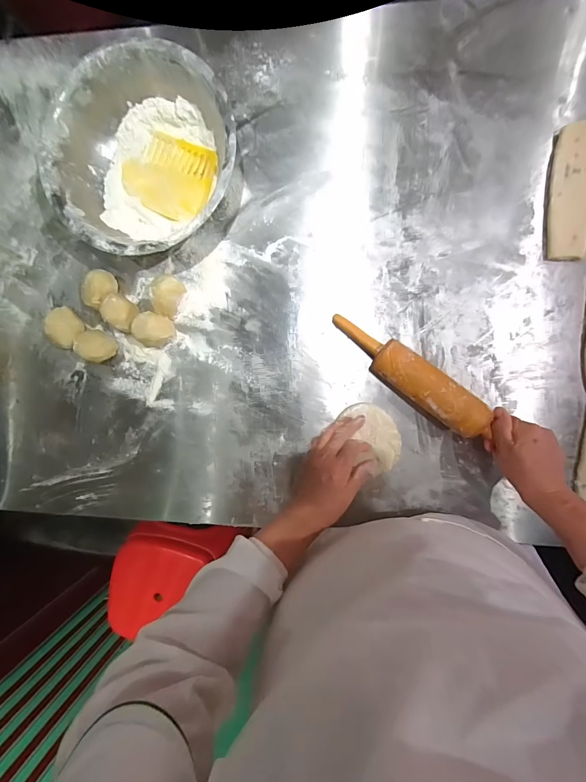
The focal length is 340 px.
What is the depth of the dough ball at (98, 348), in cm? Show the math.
Opposite edges: (72, 346), (118, 346)
Physical span ≈ 7.3 cm
Apparent span = 118 - 72 = 46 px
Distance from the camera = focal length * physical span / apparent span = 340 * 7.3 / 46 = 54.0 cm
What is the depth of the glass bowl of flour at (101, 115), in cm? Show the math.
Opposite edges: (136, 37), (136, 256)
Physical span ≈ 32.7 cm
Apparent span = 256 - 37 = 219 px
Distance from the camera = focal length * physical span / apparent span = 340 * 32.7 / 219 = 50.8 cm
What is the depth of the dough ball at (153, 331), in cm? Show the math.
Opposite edges: (130, 329), (175, 329)
Physical span ≈ 7.1 cm
Apparent span = 175 - 130 = 45 px
Distance from the camera = focal length * physical span / apparent span = 340 * 7.1 / 45 = 53.6 cm
